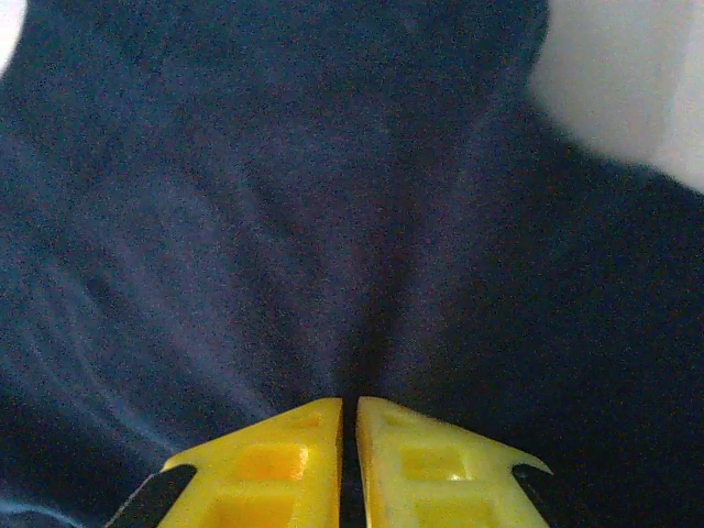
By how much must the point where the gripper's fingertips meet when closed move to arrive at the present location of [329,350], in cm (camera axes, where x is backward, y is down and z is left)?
(-0.4, -1.4, 0.6)

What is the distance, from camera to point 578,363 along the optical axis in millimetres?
84

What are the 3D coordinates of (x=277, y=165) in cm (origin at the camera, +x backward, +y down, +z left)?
(-10.1, -2.3, 1.7)

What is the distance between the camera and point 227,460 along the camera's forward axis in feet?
0.217

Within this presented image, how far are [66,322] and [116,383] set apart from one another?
2.4 cm

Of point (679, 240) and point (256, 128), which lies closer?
point (679, 240)

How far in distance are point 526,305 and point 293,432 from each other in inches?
2.06

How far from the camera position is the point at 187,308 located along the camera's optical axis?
11.1 cm

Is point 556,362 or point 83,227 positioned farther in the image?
point 83,227

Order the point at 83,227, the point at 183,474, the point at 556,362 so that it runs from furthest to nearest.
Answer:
the point at 83,227, the point at 556,362, the point at 183,474

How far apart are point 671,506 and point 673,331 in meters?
0.031

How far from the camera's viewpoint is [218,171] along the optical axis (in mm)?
106

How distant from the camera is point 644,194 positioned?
77 mm

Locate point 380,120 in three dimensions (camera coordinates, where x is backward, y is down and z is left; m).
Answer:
(-0.093, -0.031, -0.007)

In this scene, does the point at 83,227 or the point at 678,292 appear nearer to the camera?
the point at 678,292

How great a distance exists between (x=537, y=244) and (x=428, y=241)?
0.85 inches

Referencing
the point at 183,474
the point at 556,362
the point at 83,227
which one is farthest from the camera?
the point at 83,227

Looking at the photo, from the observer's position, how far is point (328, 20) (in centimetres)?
9.3

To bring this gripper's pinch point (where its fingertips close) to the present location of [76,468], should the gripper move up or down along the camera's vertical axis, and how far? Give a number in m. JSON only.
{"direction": "down", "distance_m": 0.027}

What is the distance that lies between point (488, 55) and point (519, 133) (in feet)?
0.054

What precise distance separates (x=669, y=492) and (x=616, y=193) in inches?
2.14

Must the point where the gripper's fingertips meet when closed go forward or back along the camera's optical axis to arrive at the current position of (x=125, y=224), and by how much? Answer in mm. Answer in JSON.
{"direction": "forward", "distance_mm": 24}

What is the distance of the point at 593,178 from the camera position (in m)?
0.081

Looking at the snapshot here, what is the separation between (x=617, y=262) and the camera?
80 millimetres

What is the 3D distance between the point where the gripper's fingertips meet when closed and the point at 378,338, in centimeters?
1.8

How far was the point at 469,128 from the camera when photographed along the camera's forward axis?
3.48 inches

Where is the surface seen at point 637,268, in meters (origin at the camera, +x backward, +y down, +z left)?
(-0.079, 0.001, -0.053)
